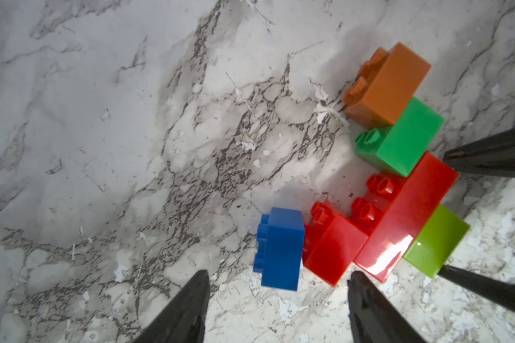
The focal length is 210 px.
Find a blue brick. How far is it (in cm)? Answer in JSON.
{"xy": [281, 230], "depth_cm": 10.1}
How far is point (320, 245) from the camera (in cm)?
10.7
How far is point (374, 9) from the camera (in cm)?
12.6
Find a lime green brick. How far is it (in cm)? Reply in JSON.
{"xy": [444, 230], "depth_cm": 10.7}
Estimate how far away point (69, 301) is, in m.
0.144
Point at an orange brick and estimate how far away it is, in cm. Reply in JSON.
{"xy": [380, 93], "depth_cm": 9.8}
